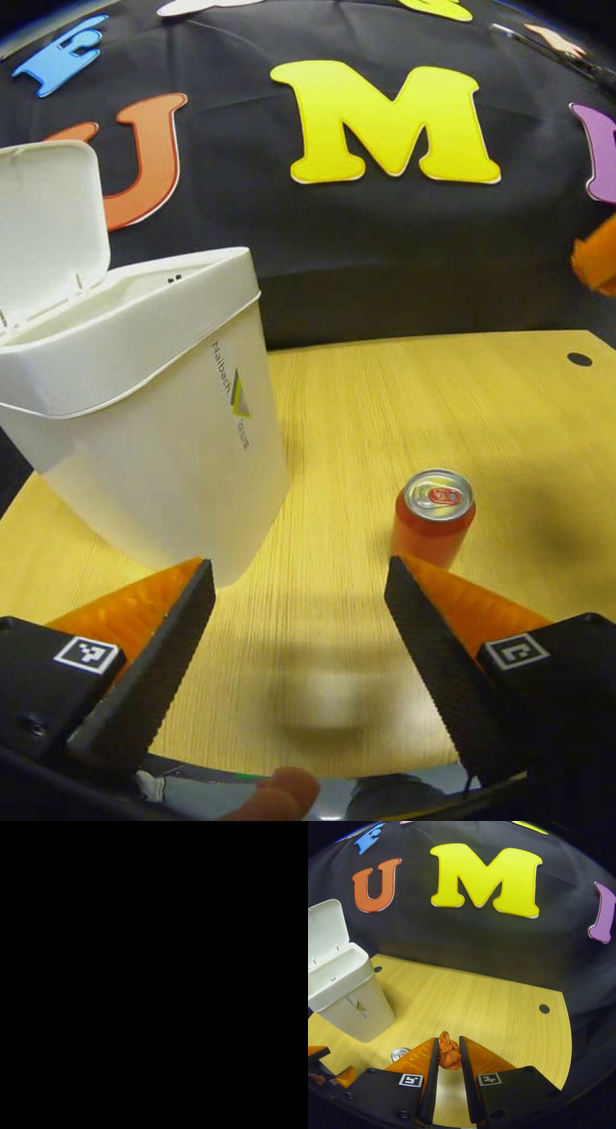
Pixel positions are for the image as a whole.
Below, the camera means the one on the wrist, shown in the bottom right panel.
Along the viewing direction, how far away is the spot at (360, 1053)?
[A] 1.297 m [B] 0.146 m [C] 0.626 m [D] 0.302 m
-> D
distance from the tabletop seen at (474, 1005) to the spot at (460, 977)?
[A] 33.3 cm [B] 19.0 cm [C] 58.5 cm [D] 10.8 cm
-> B
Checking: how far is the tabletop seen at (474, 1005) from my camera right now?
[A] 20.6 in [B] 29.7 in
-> A
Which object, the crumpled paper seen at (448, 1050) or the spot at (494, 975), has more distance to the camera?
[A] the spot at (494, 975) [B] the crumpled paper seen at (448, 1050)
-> A
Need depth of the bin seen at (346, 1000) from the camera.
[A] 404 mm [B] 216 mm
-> B
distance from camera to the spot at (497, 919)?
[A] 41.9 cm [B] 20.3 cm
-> A
